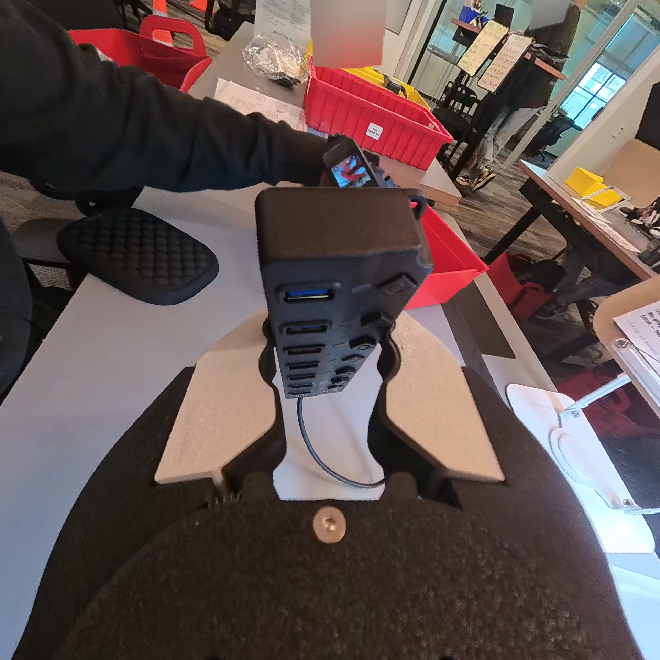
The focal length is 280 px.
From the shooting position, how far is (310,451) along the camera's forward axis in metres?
0.283

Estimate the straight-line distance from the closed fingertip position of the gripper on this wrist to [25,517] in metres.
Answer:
0.279

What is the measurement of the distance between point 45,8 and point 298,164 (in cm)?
86.0

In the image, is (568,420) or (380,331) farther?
(568,420)

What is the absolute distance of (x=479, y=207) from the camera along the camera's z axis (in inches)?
129.63

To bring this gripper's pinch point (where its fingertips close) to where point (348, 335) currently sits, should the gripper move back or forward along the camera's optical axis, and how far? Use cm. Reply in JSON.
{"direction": "back", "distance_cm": 3.4}

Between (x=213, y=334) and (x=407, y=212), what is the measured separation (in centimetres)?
32.3

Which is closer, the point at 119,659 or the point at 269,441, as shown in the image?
the point at 119,659

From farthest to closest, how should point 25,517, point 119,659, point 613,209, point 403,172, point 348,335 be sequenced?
point 613,209 → point 403,172 → point 25,517 → point 348,335 → point 119,659

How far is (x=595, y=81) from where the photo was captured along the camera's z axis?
12.933 ft

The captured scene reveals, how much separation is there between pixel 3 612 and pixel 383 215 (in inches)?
12.93

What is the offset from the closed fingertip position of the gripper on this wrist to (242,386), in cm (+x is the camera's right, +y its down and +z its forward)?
(-2.6, 2.5, -6.0)

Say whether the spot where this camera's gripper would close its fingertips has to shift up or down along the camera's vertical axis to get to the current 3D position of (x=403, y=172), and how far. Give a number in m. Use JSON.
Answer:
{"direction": "up", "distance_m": 0.434}

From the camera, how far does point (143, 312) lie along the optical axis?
335 mm

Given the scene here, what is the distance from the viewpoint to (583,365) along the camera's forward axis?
1.929 m

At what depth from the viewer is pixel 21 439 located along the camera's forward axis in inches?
9.13

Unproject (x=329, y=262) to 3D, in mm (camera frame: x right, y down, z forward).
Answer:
(0, -17, 69)

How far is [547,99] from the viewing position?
2.713 metres

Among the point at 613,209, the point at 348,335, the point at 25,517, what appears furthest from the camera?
the point at 613,209

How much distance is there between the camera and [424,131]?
76.2 cm

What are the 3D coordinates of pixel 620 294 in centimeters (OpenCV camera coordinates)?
(39.6, -4.8, 37.7)

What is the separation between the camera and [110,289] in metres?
0.339

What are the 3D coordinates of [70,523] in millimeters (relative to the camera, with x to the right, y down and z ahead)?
(-50, 37, 53)

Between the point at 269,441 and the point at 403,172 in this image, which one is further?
the point at 403,172

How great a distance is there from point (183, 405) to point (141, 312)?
0.320m

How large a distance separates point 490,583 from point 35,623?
7.0 cm

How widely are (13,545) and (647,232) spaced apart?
2.885 m
